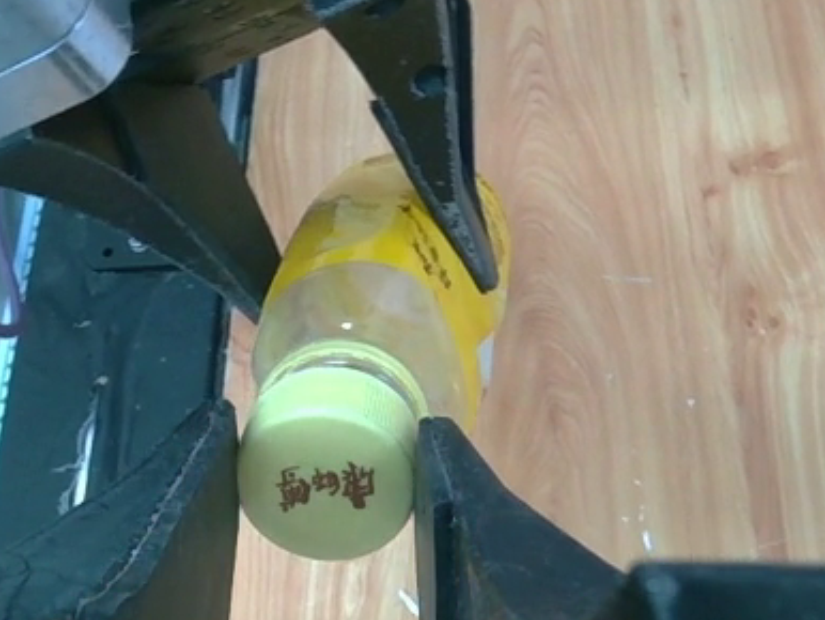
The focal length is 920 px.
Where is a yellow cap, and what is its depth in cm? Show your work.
Location: (332, 424)
Edge pixels: (319, 559), (333, 367)
Size in the image = √((333 − 319)² + (559 − 367)²) = 193 px
True size ≈ 3.0 cm
Depth = focal length × true size / size in the image = 920 × 3.0 / 193 = 14.3 cm
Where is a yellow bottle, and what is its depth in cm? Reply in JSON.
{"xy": [377, 317], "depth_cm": 17.4}
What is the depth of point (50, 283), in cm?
52.9
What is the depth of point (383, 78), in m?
0.180
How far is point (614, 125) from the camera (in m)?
0.507
